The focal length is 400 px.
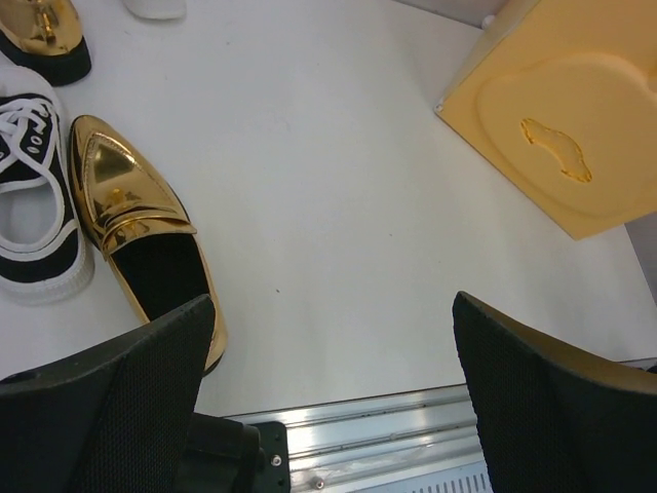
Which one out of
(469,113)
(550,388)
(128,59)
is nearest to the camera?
(550,388)

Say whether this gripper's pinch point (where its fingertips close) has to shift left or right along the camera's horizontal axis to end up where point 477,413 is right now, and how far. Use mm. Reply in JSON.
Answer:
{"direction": "right", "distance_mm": 45}

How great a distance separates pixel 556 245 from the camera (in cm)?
69.7

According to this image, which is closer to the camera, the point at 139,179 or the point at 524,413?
the point at 524,413

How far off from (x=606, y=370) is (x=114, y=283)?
1.411 ft

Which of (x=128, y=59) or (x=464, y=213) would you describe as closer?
(x=128, y=59)

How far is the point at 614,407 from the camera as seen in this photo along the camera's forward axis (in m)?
0.061

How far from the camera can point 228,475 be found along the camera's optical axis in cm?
25.8

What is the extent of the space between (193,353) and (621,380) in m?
0.110

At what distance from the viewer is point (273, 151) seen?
0.537 metres

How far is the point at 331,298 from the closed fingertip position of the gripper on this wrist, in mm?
348

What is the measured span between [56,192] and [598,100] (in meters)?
0.641

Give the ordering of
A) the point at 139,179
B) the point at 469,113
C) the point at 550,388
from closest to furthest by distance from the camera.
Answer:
the point at 550,388, the point at 139,179, the point at 469,113

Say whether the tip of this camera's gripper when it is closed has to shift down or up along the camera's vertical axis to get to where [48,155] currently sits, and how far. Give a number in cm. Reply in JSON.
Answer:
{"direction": "up", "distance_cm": 10.1}

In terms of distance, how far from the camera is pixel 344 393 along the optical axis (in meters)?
0.459

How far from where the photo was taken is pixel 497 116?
625 millimetres

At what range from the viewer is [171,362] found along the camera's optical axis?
0.110 meters

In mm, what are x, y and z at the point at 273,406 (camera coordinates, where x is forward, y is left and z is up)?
(425, 64, -168)

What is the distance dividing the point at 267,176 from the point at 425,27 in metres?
0.498

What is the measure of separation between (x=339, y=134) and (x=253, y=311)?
0.968 ft

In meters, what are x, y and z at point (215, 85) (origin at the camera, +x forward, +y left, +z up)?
(0.537, 0.160, 0.218)

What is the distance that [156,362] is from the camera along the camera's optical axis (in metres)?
0.101

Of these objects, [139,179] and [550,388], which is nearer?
[550,388]

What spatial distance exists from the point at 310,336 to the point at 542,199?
0.491 metres

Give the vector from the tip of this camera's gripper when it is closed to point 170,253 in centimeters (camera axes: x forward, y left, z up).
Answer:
(21.2, 14.6, 1.4)

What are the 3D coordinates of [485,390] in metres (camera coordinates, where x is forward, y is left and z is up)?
(0.115, -0.044, -0.041)

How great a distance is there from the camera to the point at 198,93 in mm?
523
